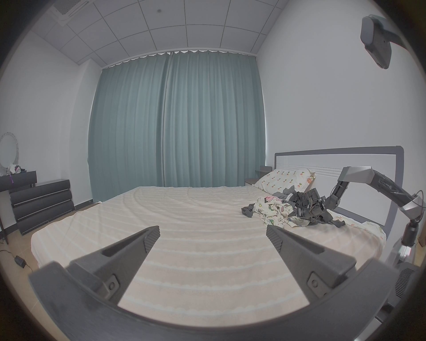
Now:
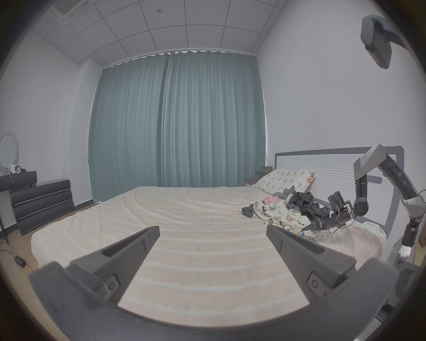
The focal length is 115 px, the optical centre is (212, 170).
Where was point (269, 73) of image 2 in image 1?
[269, 73]
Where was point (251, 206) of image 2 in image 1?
[251, 205]
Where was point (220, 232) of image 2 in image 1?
[220, 232]
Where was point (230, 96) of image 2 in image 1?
[229, 96]
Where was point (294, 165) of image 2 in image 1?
[293, 165]
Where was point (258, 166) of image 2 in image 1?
[257, 166]
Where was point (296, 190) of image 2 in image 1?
[296, 190]
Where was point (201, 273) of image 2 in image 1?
[201, 273]
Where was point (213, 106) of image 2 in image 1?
[213, 106]
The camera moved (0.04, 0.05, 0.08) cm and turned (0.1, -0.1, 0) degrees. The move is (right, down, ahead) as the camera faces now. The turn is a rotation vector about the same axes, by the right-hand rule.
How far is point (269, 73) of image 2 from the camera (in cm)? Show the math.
Match in image 1: (269, 73)
Lens distortion: too large to triangulate
Depth: about 139.6 cm
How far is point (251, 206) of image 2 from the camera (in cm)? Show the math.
Match in image 1: (251, 205)
Lens distortion: small
Without the rotation = (251, 205) rotated by (-0.1, 0.1, 0) degrees = (251, 205)
Disparity in y = 205 - 206 = -1 px, too small to triangulate
Depth: about 78.0 cm
